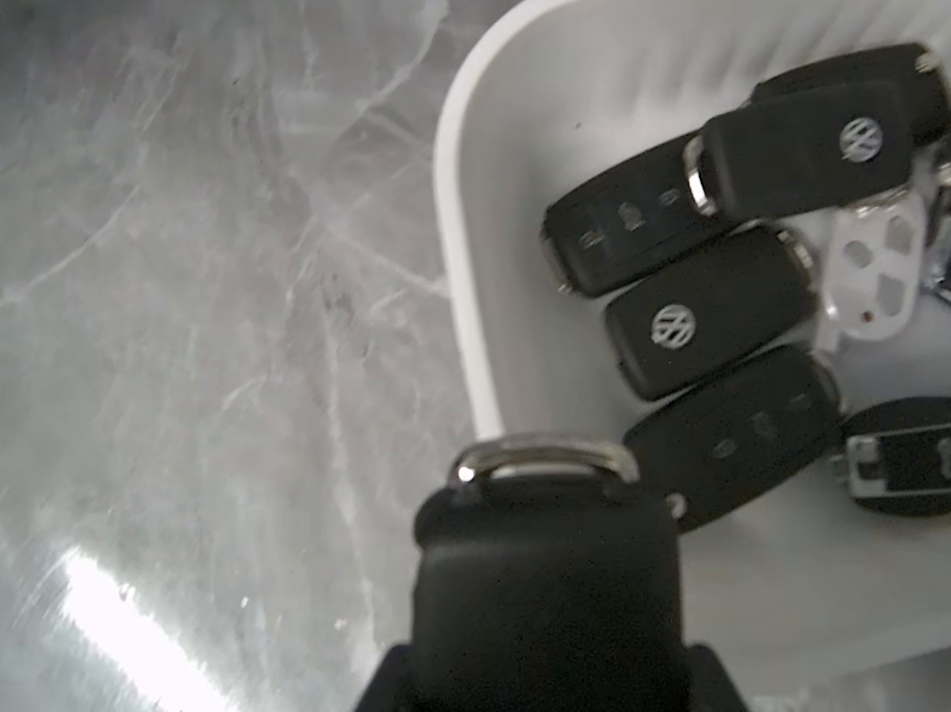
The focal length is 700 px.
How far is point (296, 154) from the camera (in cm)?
23.6
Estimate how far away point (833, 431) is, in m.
0.208
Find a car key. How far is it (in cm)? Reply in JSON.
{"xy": [696, 315], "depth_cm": 21.1}
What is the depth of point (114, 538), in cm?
21.0
